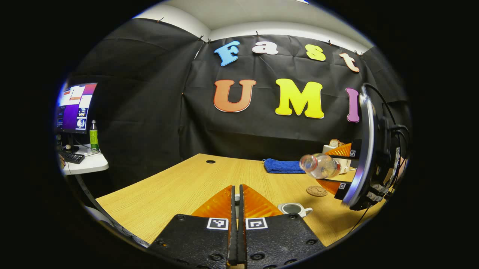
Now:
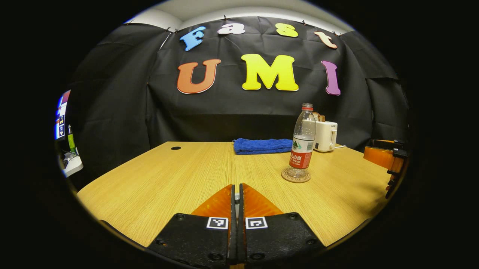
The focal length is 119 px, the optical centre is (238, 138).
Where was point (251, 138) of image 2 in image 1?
[278, 158]
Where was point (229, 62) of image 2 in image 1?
[264, 85]
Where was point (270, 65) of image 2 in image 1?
[301, 91]
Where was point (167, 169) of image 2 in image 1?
[211, 181]
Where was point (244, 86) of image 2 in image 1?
[277, 111]
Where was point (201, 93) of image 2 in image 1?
[237, 112]
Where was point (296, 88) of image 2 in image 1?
[322, 116]
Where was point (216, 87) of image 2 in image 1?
[251, 109]
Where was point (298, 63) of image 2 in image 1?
[325, 90]
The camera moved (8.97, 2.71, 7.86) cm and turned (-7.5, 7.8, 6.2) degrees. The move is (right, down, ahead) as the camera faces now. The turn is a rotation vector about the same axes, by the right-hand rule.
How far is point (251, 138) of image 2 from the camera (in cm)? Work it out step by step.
Match in image 1: (278, 158)
Lens distortion: too large to triangulate
Estimated depth ≈ 69.2 cm
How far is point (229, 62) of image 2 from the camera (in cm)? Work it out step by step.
Match in image 1: (264, 85)
Lens distortion: too large to triangulate
Estimated depth ≈ 62.2 cm
